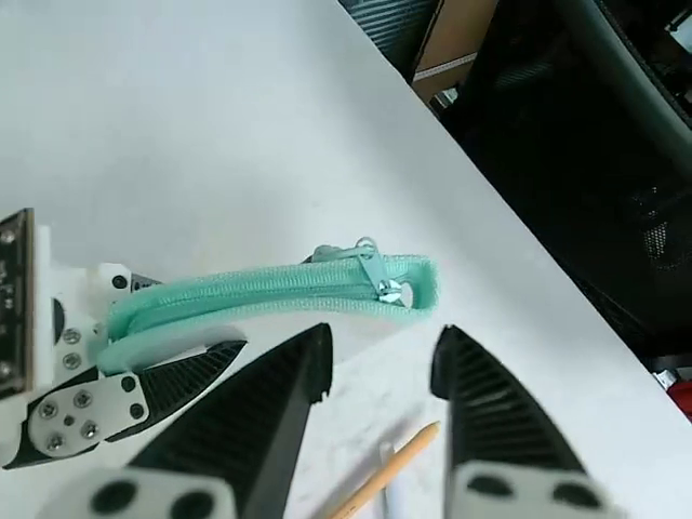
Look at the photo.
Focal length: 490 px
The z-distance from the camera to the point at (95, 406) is 18.7 cm.
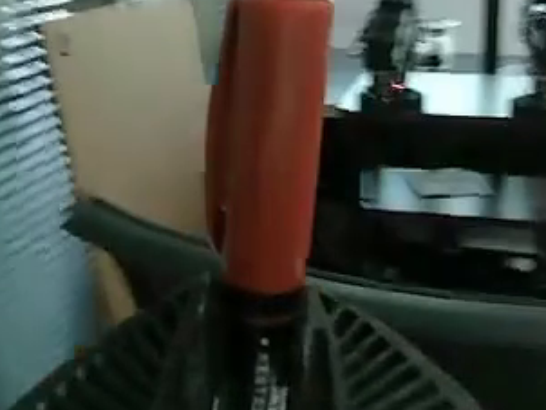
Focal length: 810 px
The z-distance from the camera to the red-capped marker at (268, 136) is 11.3 cm.
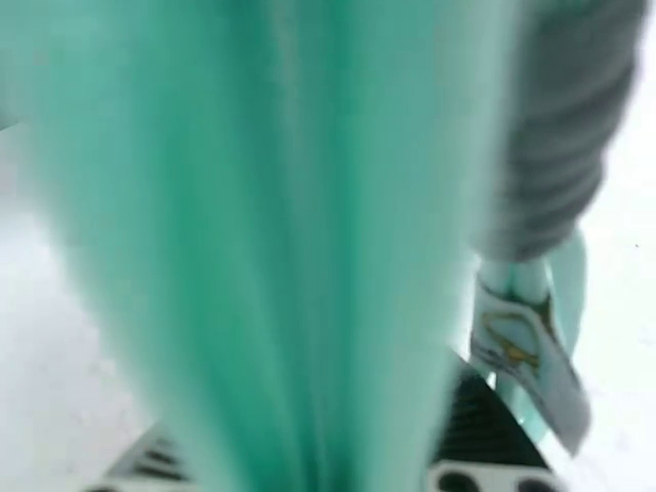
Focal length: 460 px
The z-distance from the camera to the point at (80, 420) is 23.5 cm.
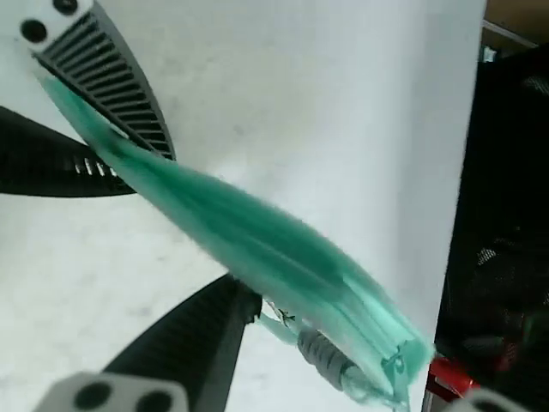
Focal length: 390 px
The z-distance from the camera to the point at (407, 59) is 39.0 cm.
